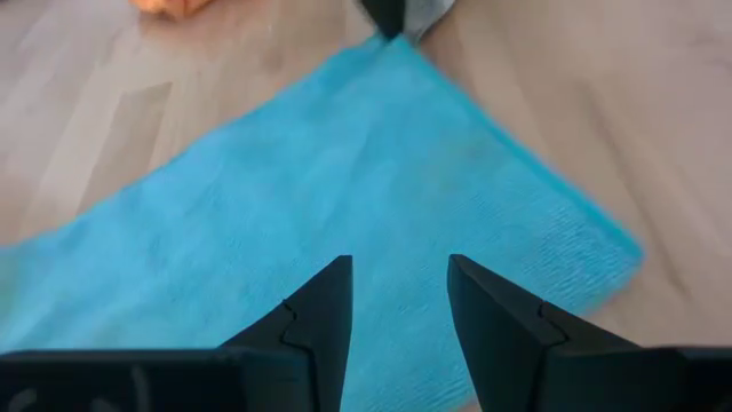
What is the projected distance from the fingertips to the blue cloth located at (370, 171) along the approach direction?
0.091 m
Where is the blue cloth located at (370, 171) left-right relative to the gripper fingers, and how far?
0.010 m to the left
